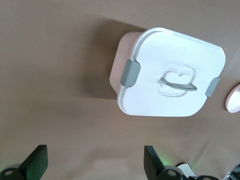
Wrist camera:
To land the fingertips on the box located at x=172, y=78, translate the gripper 19.0 cm right, 7.6 cm up and 28.7 cm forward.
